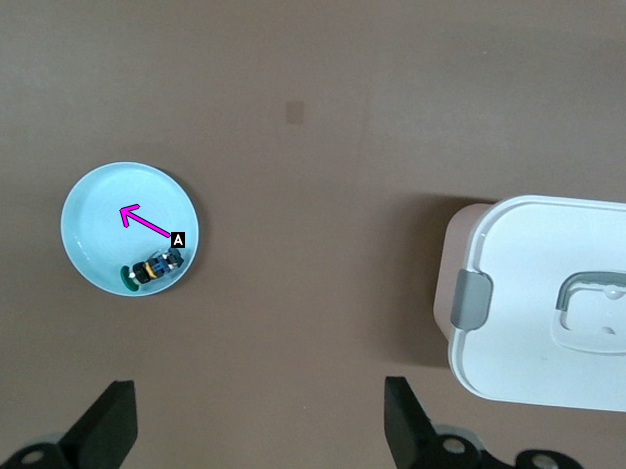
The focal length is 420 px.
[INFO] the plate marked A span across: 18.7 cm
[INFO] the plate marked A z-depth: 57.8 cm
